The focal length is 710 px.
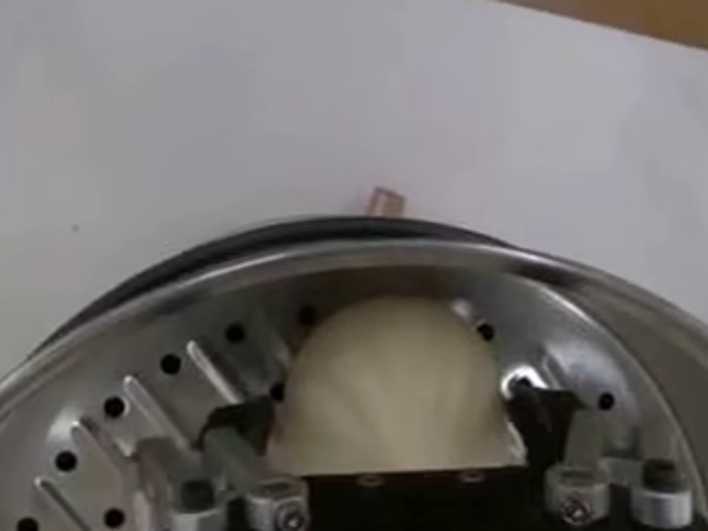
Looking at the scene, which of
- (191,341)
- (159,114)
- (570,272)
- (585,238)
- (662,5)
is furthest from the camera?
(662,5)

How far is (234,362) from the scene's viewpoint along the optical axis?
250mm

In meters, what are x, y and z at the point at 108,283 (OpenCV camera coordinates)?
(-0.127, 0.009, 0.365)

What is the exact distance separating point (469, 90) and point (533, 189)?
0.065 meters

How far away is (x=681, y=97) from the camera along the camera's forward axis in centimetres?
40.1

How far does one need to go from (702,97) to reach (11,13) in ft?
1.231

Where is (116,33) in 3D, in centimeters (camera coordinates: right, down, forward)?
(-11.8, -11.5, 34.7)

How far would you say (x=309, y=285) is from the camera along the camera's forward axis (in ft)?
0.753

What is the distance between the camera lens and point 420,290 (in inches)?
9.08

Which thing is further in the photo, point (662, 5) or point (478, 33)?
point (662, 5)

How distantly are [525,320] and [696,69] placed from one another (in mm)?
249

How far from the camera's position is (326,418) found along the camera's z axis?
236 millimetres

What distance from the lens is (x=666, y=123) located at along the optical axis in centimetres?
40.0

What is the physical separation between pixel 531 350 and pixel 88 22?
0.262 metres

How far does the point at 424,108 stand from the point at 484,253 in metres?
0.225

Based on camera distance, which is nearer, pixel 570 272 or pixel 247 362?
pixel 570 272

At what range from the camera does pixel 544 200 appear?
0.393 meters

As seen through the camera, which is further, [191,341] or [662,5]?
[662,5]

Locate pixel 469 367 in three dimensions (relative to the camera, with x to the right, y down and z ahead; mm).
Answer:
(39, 34, 240)

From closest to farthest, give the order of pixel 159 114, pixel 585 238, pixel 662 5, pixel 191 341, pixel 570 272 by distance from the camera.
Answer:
1. pixel 570 272
2. pixel 191 341
3. pixel 159 114
4. pixel 585 238
5. pixel 662 5

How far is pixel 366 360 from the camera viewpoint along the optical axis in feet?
0.761

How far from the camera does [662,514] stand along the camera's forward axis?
14.7 cm

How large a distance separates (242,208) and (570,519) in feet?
0.848
